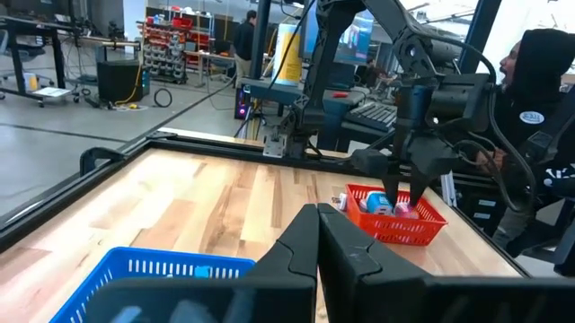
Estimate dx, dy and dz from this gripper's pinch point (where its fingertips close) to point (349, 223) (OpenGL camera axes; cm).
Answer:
(0.7, 0.1, 2.4)

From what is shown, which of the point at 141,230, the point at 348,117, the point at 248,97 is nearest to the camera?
the point at 141,230

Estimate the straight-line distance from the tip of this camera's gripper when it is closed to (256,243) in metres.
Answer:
0.348

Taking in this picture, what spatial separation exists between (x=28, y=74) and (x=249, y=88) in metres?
3.749

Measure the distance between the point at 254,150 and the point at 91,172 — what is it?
369mm

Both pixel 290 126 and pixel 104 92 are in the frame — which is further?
pixel 104 92

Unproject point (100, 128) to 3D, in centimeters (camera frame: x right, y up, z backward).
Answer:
(-200.5, 37.5, -304.6)

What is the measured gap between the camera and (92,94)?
12.514 feet

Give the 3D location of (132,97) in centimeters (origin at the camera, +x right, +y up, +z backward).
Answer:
(-215.7, 91.6, -395.8)

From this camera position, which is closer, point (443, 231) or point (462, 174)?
point (443, 231)

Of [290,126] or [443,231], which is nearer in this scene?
[443,231]

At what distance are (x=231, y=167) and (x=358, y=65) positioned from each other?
1004mm

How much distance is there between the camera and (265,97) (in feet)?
3.642

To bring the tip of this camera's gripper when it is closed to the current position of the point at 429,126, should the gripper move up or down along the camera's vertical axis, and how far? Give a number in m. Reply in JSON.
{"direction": "up", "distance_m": 0.077}

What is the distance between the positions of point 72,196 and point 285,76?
82.4 cm

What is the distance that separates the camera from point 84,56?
155.61 inches

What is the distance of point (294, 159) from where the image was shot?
2.439ft

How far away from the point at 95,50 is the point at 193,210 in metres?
4.509

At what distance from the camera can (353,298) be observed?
0.063m

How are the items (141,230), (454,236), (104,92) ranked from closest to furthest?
(141,230) → (454,236) → (104,92)

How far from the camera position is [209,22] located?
457.3 cm

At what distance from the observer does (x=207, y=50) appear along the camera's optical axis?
15.603 feet

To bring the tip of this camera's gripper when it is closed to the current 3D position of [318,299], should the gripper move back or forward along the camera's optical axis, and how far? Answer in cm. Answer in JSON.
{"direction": "forward", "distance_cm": 24.7}

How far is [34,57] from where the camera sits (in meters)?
3.611

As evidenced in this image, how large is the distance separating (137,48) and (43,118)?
1828 millimetres

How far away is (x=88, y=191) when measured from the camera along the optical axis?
0.493 meters

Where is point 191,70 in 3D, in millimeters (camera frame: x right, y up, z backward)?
(-1679, 1605, -4956)
